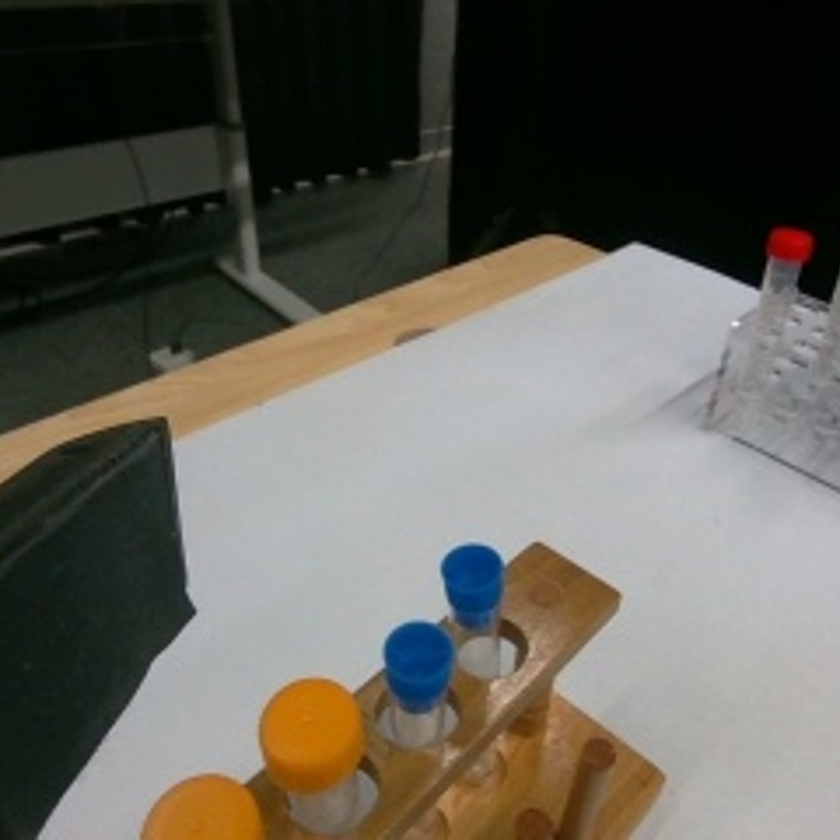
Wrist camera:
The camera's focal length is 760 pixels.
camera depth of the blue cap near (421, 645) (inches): 7
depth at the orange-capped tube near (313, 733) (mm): 155
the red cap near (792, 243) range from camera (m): 0.39
